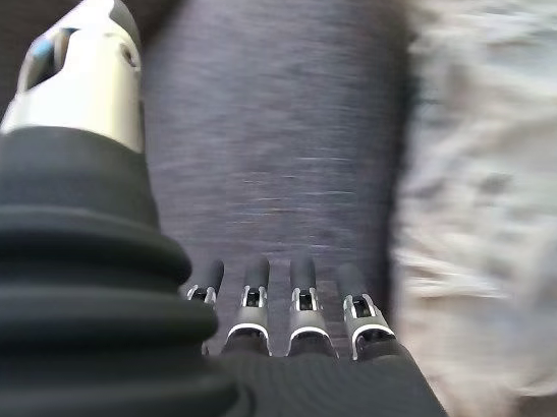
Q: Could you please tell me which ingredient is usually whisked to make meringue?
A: Egg whites, with sugar.
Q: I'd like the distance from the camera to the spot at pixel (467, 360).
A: 18 cm
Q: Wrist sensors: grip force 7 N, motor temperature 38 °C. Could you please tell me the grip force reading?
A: 7 N
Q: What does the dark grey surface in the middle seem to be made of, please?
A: Woven fabric, it seems.
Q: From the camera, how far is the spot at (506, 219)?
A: 18 cm
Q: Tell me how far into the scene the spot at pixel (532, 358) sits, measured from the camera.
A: 18 cm
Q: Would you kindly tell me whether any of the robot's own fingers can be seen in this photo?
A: Yes, they can.
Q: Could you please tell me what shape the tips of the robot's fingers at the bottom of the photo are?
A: They are rounded at the ends, like small capsules.
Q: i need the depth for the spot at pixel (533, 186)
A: 18 cm
